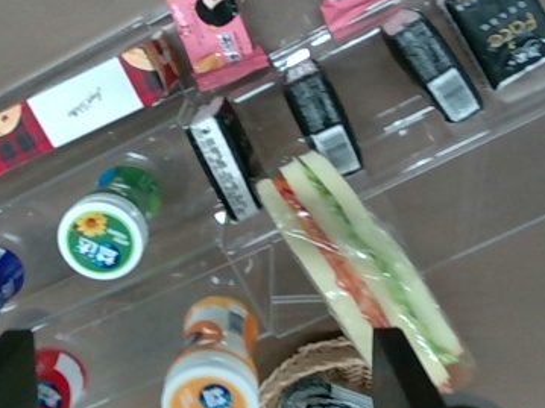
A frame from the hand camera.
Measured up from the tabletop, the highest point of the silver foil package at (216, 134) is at 5.6 inches.
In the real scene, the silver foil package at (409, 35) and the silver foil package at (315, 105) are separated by 2.8 inches, point to point.
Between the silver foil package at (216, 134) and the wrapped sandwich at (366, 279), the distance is 5.1 inches.
